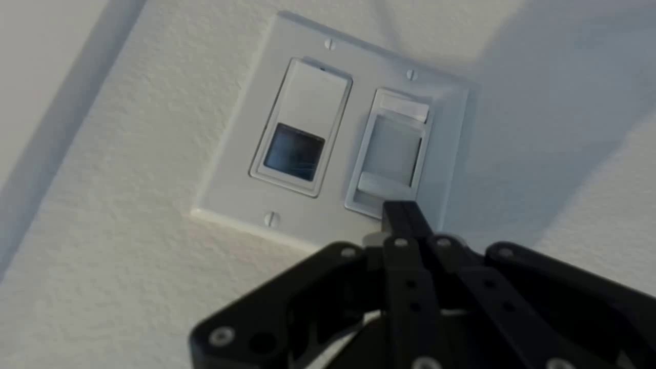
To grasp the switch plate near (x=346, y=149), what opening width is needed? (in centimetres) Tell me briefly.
The switch plate near (x=346, y=149) has a width of 11.3 cm.
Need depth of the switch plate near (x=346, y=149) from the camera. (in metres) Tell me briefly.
Along the camera's viewing axis, the switch plate near (x=346, y=149) is 0.184 m out.
